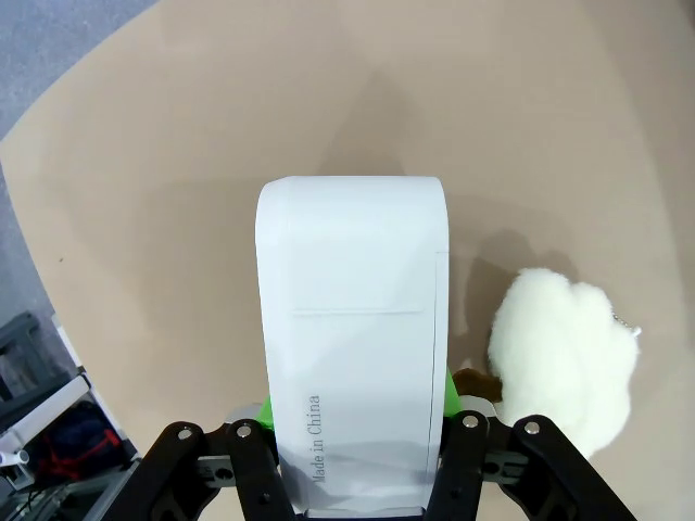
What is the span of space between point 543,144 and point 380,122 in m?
0.07

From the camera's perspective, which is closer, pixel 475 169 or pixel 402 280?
pixel 402 280

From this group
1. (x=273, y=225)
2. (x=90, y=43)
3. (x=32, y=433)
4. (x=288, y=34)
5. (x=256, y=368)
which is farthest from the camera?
(x=90, y=43)

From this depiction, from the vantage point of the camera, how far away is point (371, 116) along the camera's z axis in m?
0.15

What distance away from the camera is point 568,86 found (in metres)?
0.15

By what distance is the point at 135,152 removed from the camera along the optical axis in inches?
6.07

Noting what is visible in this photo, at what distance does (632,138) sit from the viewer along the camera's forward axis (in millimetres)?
151

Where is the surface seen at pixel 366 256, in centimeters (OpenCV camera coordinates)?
(0.5, -0.2, 9.2)

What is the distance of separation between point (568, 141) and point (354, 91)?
0.10 m

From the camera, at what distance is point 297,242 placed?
0.299ft

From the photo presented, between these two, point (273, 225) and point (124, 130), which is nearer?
point (273, 225)

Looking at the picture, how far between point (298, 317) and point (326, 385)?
0.063 feet

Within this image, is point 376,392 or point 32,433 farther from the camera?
point 32,433

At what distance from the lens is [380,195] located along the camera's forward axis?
93mm

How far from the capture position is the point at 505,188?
0.16 meters

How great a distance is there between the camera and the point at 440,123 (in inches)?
6.00

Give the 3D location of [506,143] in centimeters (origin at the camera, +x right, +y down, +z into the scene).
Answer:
(6.8, -5.2, 15.3)

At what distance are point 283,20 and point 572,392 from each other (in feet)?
0.64

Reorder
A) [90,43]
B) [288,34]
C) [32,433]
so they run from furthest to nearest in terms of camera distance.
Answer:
[90,43], [32,433], [288,34]

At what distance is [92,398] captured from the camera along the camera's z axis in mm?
1116

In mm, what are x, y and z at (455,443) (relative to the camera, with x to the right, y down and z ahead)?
(28, 46, 92)

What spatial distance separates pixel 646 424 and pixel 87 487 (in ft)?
5.24

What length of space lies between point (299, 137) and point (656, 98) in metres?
0.18
